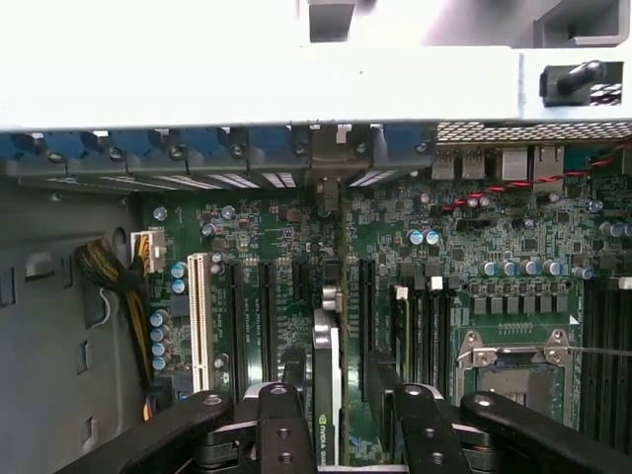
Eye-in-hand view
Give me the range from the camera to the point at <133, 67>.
Roughly 8.7 centimeters.

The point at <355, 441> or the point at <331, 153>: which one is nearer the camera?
The point at <331, 153> is nearer.

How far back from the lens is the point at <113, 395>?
The camera is 21.3 centimeters from the point at <113, 395>.

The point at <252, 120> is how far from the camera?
About 9.0 centimeters.

